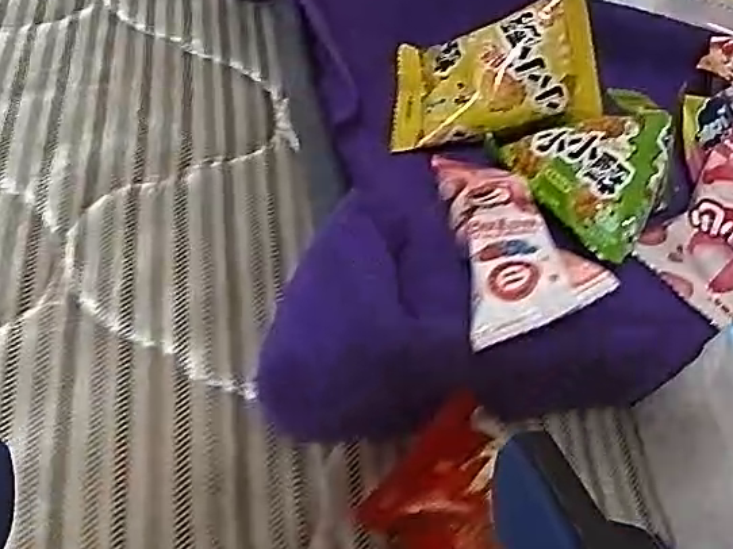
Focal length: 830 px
### width of the yellow packet at pixel (x=526, y=72) in cm? Tell me briefly.
4.1 cm or so.

### Which is at less depth: the red snack packet at pixel (x=429, y=505) or the green packet at pixel (x=594, y=175)? Tell me briefly.
The red snack packet.

### Could you check which is nearer to the camera, the yellow packet at pixel (x=526, y=72) or the purple towel? Tell me briefly.
Looks like the purple towel.

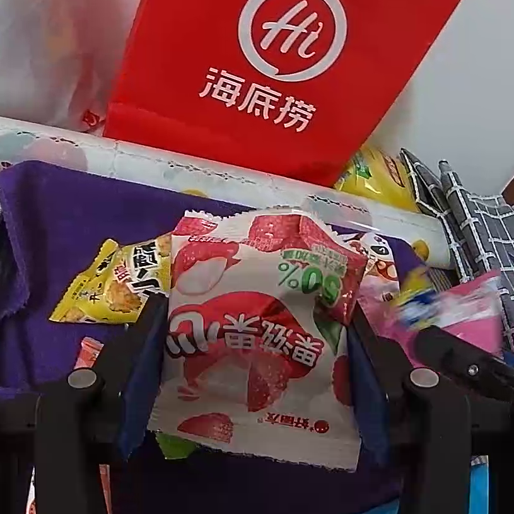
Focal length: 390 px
### Which is at less depth: the yellow packet at pixel (x=123, y=277) or the strawberry-printed white packet at pixel (x=263, y=286)? Tell me briefly.
The strawberry-printed white packet.

### Could you check which is nearer to the camera, the red bag at pixel (x=291, y=9) or the purple towel? Tell me briefly.
Looks like the purple towel.

